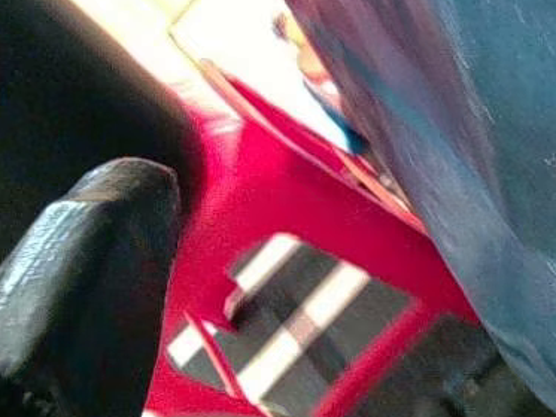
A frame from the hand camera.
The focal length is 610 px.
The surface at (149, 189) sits 9 cm from the camera.
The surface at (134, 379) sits 8 cm from the camera.
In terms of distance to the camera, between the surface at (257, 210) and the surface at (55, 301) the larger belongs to the surface at (257, 210).
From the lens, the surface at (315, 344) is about 103 cm away.
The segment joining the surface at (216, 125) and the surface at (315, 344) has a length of 61 cm.
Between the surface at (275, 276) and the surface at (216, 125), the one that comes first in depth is the surface at (216, 125).
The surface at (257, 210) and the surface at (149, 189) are 39 cm apart.
